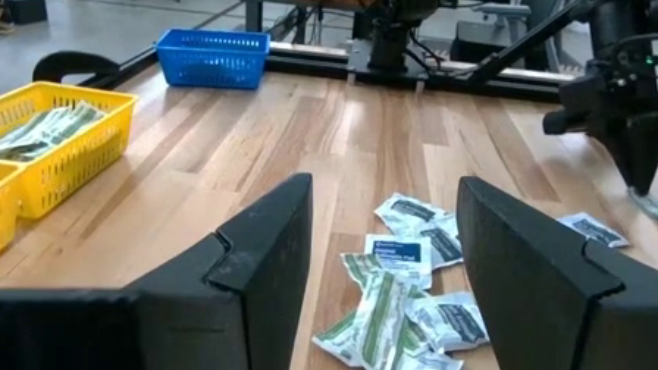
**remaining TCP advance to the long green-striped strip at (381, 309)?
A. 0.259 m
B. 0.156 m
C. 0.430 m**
B

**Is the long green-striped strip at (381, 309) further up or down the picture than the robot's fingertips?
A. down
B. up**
A

